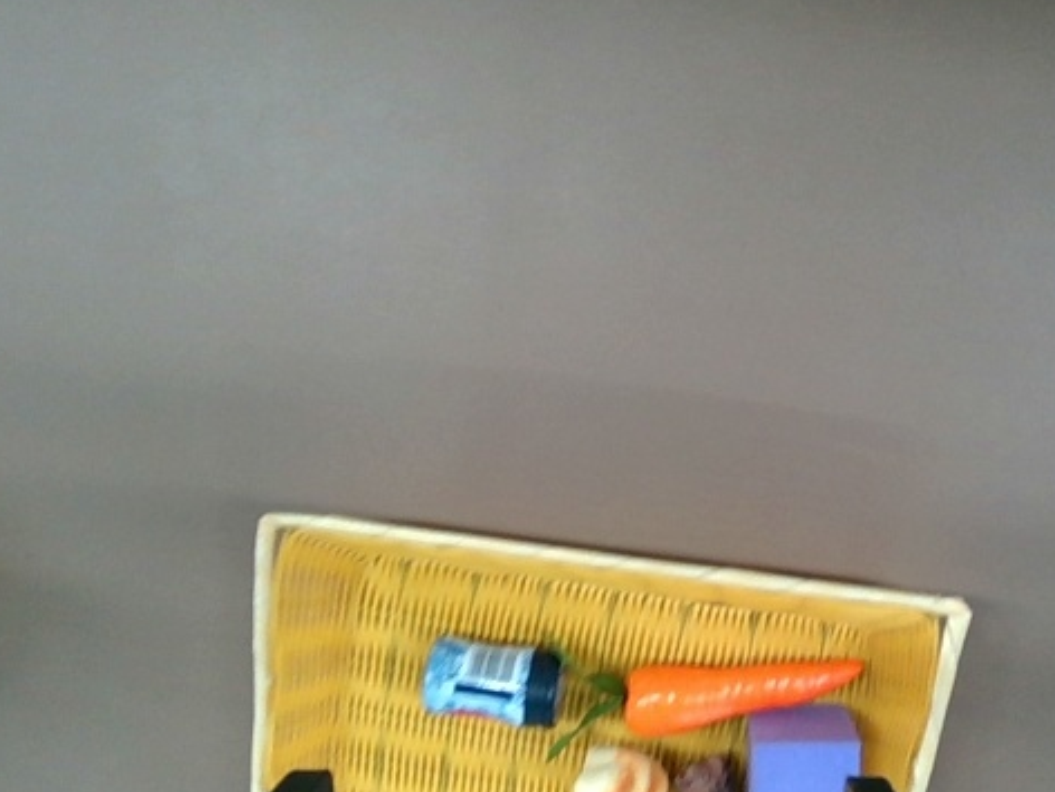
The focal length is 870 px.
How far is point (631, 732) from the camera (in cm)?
53.2
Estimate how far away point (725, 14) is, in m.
0.47
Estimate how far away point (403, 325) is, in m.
0.51
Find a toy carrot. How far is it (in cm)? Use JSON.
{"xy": [662, 701], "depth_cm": 49.8}
